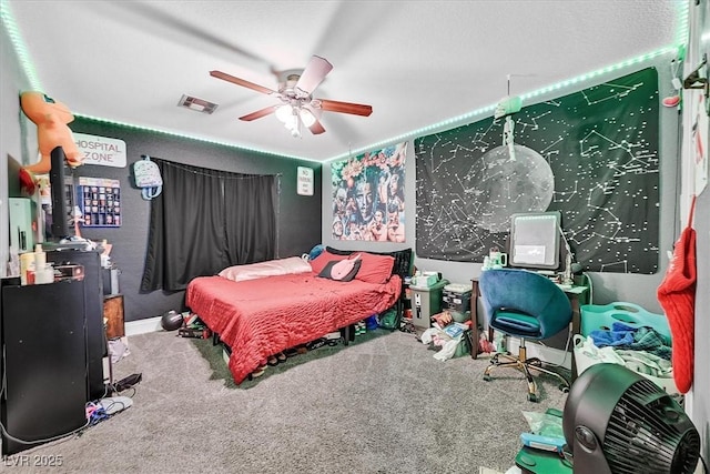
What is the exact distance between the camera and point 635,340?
1665 mm

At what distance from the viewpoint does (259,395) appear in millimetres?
2059

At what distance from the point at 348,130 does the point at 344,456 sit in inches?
121

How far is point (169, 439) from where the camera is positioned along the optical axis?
1637mm

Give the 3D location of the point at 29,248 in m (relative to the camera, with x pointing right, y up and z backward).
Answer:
(-2.17, -0.07, -1.98)

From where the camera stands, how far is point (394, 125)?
3.37 metres

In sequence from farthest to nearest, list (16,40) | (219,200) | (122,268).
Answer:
(219,200), (122,268), (16,40)

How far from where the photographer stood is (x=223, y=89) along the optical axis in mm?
2445

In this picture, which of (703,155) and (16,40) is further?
(16,40)

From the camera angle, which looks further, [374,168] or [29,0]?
[374,168]

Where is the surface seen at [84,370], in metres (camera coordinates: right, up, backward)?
(-1.57, -0.77, -1.73)

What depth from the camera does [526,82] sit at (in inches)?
94.0

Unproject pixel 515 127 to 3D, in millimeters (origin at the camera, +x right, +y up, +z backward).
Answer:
(1495, 1024, -2770)

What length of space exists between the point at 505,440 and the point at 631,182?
6.47 ft

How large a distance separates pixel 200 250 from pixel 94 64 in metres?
2.23

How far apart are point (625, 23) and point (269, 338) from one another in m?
3.03

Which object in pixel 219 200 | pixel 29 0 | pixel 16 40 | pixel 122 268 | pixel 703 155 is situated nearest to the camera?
pixel 703 155

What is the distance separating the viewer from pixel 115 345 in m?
2.72

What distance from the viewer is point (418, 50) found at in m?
1.93

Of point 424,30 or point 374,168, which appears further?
point 374,168

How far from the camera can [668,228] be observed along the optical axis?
2.04 meters

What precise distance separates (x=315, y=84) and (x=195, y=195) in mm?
2540

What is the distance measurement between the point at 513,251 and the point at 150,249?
393 centimetres
